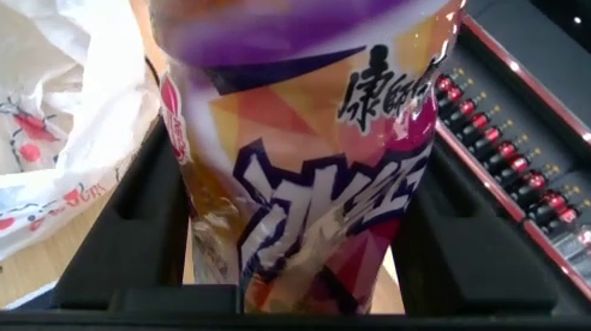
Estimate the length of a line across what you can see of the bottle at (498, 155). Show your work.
Real size: about 20.2 cm
Edges: (485, 168), (524, 134)
Apparent size = sqrt((524 - 485)^2 + (168 - 134)^2) = 52 px
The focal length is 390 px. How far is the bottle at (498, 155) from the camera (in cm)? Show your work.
Distance from the camera = focal length * real size / apparent size = 390 * 20.2 / 52 = 151.5 cm
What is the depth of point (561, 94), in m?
1.556
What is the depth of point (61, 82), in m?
0.428
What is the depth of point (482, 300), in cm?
6.3
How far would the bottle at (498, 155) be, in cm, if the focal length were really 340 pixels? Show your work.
Distance from the camera = focal length * real size / apparent size = 340 * 20.2 / 52 = 132.1 cm
